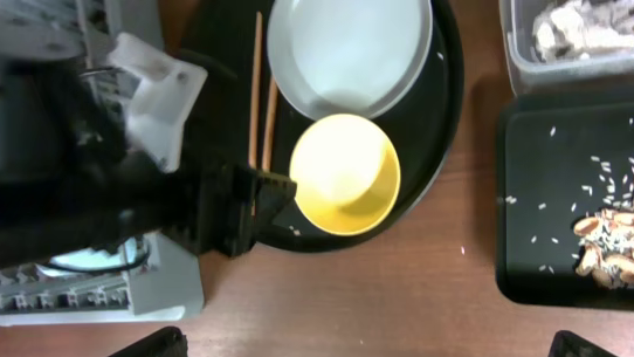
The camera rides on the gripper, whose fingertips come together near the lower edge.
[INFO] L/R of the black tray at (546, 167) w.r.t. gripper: right
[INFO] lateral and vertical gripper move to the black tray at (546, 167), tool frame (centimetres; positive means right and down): [17.2, 4.3]
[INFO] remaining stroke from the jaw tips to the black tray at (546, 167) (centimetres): 27.7
